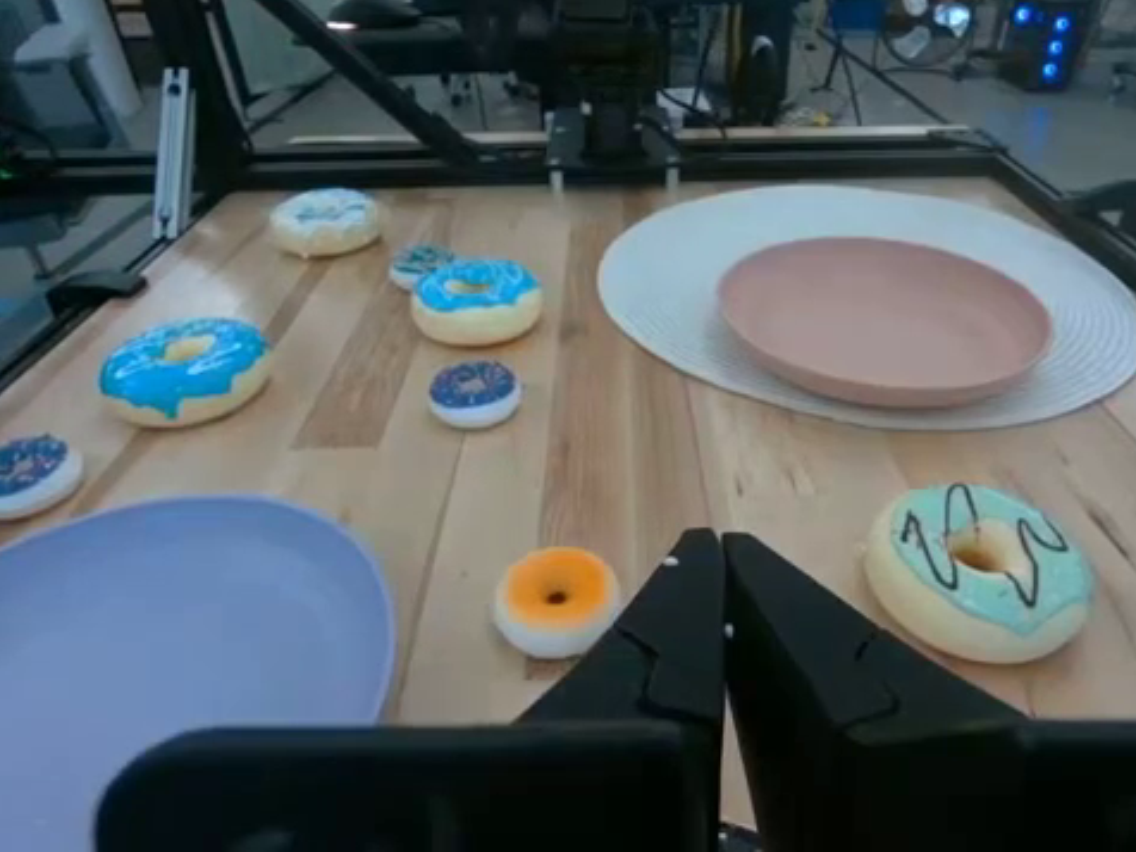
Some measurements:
Prompt: open gripper how much for the blue-iced donut @ (476, 387), in cm? Digits only.
Response: 4.8

Prompt: What's the as-the-crow-flies distance from the blue-iced donut @ (476, 387) to the orange donut @ (559, 590), in cm? Digits only.
Response: 15.2

Prompt: Which sits closer to the camera, the orange donut @ (559, 590) or the blue-iced donut @ (476, 387), in this frame?
Response: orange donut

